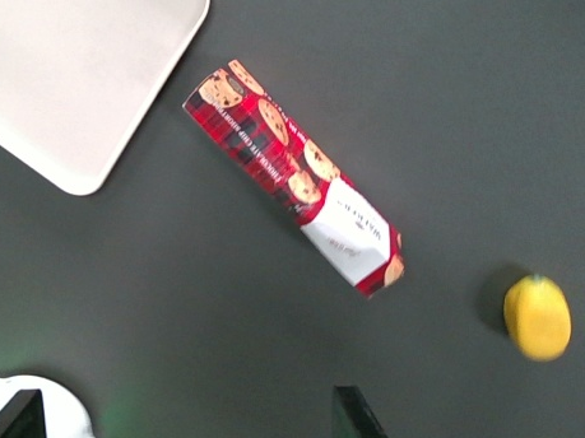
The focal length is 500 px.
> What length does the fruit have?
about 3.3 in
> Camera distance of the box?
about 16.4 in
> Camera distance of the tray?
about 19.4 in
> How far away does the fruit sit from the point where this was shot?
about 18.1 in
